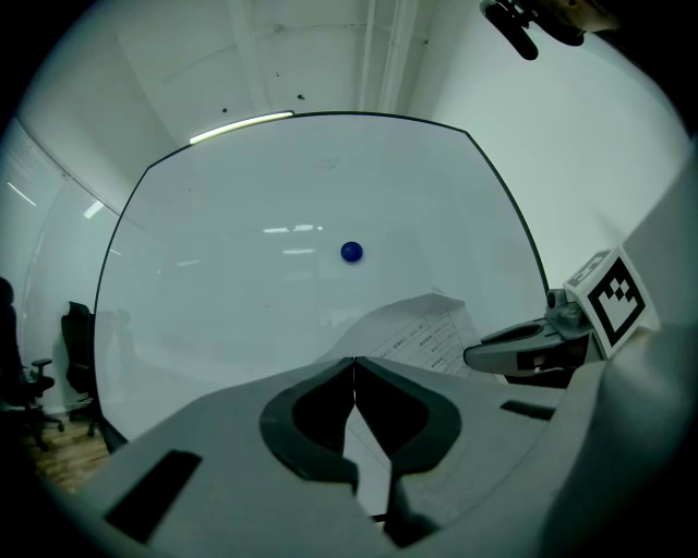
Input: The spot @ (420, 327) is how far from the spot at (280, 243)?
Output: about 8.6 inches
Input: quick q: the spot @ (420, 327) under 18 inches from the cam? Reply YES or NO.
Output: YES
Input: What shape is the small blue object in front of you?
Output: The small blue object looks round.
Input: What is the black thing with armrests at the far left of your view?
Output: An office chair.
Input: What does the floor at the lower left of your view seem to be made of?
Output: It seems to be made of wood or a wood-look material.
